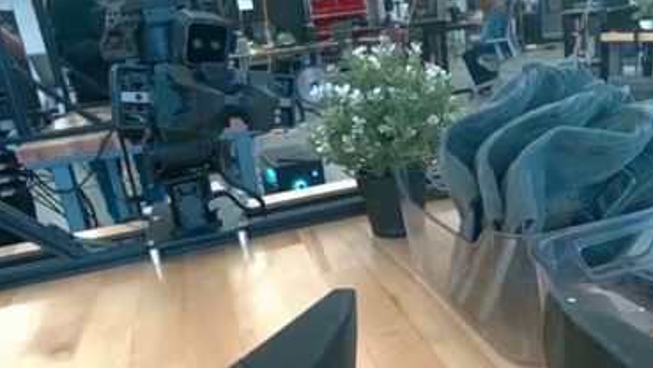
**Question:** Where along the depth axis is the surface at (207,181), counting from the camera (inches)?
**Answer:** Approximately 29.7 inches.

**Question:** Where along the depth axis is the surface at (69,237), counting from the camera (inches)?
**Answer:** Approximately 28.7 inches.

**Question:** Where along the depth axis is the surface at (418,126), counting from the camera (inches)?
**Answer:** Approximately 23.5 inches.

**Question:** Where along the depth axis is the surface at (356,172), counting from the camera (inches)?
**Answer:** Approximately 25.6 inches.

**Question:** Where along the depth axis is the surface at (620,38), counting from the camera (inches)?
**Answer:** Approximately 129.9 inches.

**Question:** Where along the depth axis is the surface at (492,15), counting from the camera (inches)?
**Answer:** Approximately 165.3 inches.

